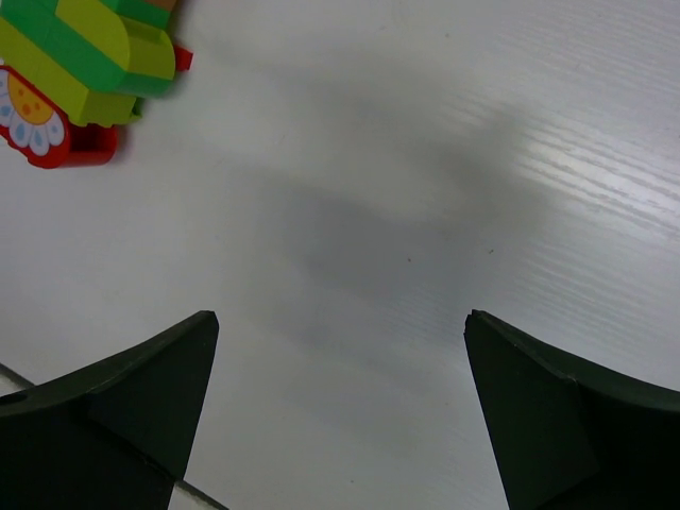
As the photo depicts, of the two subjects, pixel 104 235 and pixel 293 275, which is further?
pixel 104 235

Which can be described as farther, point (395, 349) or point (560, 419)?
point (395, 349)

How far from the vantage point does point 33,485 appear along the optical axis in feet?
0.205

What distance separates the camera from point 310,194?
0.230 metres

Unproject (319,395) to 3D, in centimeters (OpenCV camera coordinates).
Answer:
(-1.8, 8.4, 26.0)

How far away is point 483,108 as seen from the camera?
0.193 metres

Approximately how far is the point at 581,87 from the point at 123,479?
0.212 meters

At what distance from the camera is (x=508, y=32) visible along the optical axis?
0.598 feet

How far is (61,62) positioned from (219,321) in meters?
0.163

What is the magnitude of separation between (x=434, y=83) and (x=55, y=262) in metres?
0.290

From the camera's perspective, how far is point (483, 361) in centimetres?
13.1

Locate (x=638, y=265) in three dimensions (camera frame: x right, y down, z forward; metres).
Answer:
(0.132, 0.002, 0.188)

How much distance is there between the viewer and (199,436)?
0.302m

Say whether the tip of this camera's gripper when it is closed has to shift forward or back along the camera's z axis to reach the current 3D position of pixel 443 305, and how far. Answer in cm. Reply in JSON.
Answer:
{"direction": "forward", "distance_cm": 7.2}

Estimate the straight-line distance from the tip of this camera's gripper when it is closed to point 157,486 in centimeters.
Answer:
7.3

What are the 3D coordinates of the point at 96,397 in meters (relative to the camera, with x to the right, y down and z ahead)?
(-0.047, 0.026, 0.078)

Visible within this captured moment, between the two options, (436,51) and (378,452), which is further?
(378,452)

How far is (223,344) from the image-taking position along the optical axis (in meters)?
0.274

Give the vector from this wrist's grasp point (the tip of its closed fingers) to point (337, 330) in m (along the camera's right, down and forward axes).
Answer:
(-0.003, 0.020, 0.096)

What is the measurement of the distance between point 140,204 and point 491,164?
0.213 meters

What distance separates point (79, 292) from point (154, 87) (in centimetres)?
17.3

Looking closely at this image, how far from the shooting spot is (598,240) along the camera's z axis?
191mm

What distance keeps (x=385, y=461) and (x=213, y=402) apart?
4.86 inches

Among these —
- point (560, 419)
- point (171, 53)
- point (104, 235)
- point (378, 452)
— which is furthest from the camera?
point (104, 235)

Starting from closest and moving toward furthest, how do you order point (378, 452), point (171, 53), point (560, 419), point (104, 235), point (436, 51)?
1. point (560, 419)
2. point (436, 51)
3. point (171, 53)
4. point (378, 452)
5. point (104, 235)

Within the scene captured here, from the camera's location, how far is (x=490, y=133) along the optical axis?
19.4 centimetres

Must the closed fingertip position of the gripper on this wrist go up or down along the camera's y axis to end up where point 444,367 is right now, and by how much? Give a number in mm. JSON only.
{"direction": "down", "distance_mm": 37}
